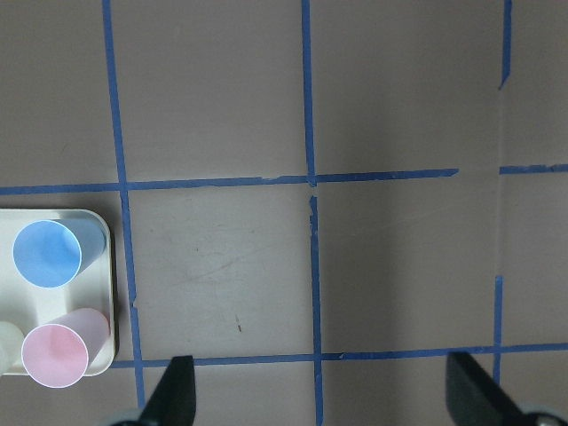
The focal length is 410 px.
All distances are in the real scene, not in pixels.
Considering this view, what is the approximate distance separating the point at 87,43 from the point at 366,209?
40.1 centimetres

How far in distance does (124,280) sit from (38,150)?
197 millimetres

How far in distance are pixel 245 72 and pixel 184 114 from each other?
9.2 cm

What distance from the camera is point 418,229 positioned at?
0.531 m

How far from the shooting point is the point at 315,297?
543 millimetres

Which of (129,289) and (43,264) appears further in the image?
(129,289)

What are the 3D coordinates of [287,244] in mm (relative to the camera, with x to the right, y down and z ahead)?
(2, 39, 534)

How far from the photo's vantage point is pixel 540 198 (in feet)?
1.724

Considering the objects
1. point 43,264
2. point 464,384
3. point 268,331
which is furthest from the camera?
point 268,331

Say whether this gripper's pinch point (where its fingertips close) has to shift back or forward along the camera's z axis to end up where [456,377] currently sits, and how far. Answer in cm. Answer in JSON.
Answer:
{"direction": "back", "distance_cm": 2.5}

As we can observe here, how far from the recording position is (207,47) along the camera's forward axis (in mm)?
501

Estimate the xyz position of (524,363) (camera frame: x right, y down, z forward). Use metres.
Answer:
(0.322, 0.201, 0.555)

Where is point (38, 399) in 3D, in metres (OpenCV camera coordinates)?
(-0.340, 0.254, 0.561)

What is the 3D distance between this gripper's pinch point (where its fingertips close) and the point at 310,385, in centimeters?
43.5

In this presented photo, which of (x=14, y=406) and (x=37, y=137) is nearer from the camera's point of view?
(x=37, y=137)

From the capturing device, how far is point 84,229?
18.91 inches

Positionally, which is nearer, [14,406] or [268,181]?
[268,181]

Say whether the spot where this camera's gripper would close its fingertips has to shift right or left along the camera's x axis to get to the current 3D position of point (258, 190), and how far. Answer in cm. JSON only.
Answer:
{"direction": "left", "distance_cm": 4.8}

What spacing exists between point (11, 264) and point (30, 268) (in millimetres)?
103

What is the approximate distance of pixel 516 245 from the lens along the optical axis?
1.752ft

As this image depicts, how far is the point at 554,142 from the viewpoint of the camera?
51.6 centimetres

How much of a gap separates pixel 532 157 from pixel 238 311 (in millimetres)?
425

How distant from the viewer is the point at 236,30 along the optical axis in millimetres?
499

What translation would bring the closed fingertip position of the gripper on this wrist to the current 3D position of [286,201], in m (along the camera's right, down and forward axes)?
(-0.013, -0.075, 0.366)

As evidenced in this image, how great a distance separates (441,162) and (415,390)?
0.308 meters

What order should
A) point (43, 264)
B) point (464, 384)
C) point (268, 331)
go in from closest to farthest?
point (464, 384) < point (43, 264) < point (268, 331)

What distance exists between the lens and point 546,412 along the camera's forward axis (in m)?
0.564
